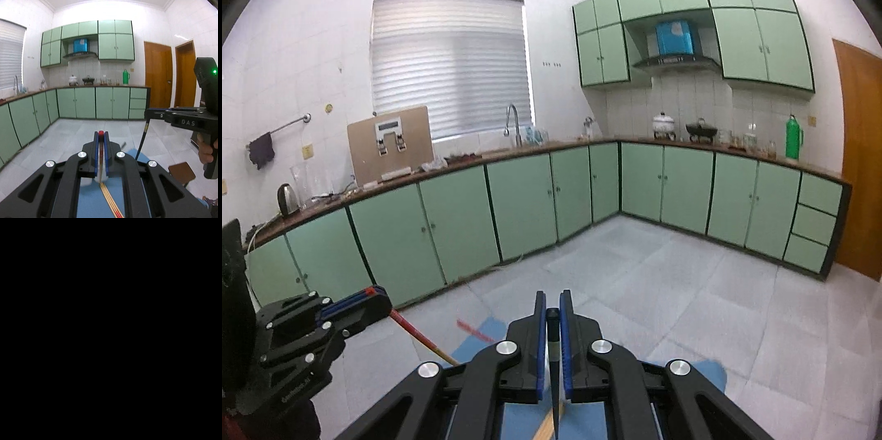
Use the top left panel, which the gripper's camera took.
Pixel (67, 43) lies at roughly 7.3ft from the camera.
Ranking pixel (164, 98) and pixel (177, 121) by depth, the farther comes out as pixel (164, 98).
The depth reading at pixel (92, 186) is 1.1ft.
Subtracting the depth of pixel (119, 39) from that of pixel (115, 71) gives 2.2ft.
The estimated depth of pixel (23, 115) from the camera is 3.7ft.
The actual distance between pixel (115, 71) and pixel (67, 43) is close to 5.0ft.
